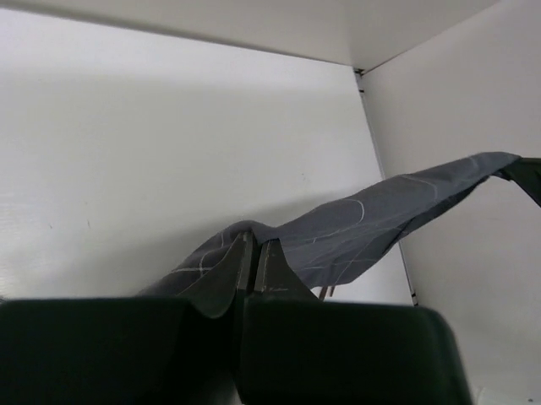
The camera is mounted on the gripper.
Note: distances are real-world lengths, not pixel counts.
Next, the distance between the spot at (501, 256) and the spot at (347, 127). Use a full sentence. The segment joining the spot at (501, 256) and the spot at (347, 127) has a length of 48.4 cm.
Compared with the spot at (501, 256), is the spot at (57, 255) farther from the camera? No.
Where along the depth axis is the spot at (347, 127), counting from the camera? Tell me briefly. The spot at (347, 127) is at a depth of 85.9 cm.
From this vantage point, how far off is the spot at (475, 79)? Use a full sentence. Measured from the camera, the spot at (475, 79) is 77.1 cm away.
Say how far the spot at (101, 212) is from the spot at (57, 255). Use a full sentence. Between the spot at (101, 212) and the spot at (57, 255), the distance is 7.8 cm.
If I'm looking through this camera, how far away is the spot at (248, 49)? Tell me briefly. The scene depth at the spot at (248, 49) is 70.2 cm.
How far away does the spot at (101, 212) sit from the point where this was shot? Use a full sentence. Measured from the camera, the spot at (101, 212) is 47.1 cm away.
Camera-to-spot at (242, 24) range? Use a full sentence. From the lens, the spot at (242, 24) is about 61.6 cm away.
